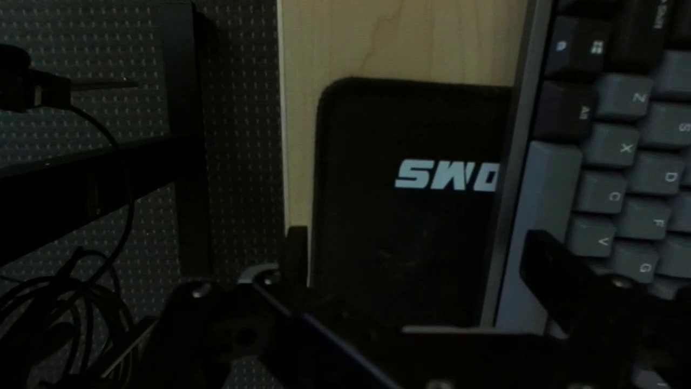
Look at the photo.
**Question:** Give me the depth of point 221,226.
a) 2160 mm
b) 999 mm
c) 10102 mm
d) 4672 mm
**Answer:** b) 999 mm

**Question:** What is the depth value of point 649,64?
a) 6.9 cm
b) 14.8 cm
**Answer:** b) 14.8 cm

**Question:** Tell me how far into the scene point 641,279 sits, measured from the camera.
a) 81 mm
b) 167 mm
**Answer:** b) 167 mm

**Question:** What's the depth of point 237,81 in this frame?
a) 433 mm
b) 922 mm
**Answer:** b) 922 mm

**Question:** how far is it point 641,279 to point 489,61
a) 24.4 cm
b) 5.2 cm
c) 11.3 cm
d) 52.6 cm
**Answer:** c) 11.3 cm

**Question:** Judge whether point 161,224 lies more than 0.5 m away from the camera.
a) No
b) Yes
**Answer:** b) Yes

